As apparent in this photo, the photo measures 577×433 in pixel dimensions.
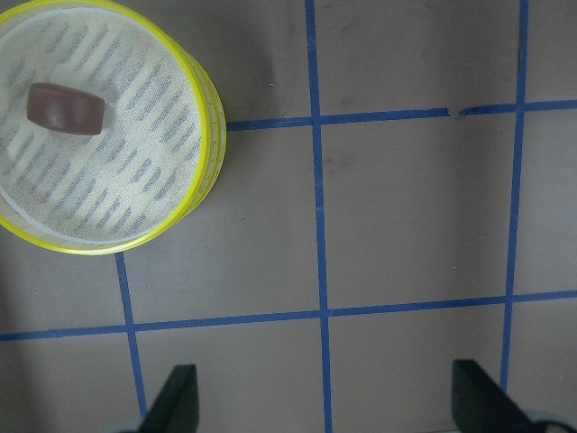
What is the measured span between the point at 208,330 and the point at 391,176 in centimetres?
29.4

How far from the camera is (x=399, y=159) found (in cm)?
48.3

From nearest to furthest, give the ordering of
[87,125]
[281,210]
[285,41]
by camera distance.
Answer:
[87,125] < [285,41] < [281,210]

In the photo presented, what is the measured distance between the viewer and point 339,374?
1.781 feet

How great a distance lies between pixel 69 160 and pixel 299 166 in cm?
23.5

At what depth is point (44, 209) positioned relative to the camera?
0.390 metres

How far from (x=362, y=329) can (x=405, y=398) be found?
0.118 metres

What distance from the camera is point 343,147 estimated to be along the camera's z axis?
478 millimetres

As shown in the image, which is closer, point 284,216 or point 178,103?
point 178,103

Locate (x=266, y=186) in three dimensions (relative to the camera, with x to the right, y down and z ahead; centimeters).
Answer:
(-3.2, -3.2, 48.5)

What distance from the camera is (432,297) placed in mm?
524

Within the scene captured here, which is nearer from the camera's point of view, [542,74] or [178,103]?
[178,103]

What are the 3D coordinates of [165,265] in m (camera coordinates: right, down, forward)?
(-0.155, 0.063, 0.501)

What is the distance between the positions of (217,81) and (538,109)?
0.366m

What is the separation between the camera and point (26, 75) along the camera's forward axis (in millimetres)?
369

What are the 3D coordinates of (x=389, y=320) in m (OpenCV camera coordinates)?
(0.122, 0.136, 0.529)

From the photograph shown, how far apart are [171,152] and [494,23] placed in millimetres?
372

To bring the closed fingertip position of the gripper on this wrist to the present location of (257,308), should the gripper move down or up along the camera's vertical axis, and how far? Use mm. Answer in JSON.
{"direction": "down", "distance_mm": 59}

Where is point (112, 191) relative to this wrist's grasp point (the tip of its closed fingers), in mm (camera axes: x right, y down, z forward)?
(-183, -81, 235)

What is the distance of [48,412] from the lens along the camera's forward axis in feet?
1.771

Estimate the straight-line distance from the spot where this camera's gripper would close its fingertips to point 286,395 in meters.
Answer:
0.427

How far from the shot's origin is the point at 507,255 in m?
0.515

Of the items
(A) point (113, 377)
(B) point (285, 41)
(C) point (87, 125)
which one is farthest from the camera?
(A) point (113, 377)

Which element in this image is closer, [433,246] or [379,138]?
[379,138]

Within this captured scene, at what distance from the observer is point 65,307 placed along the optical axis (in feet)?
1.667

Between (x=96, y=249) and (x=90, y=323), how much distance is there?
0.633 feet

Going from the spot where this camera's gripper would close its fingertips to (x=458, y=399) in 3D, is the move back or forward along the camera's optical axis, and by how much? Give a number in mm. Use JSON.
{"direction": "back", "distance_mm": 20}
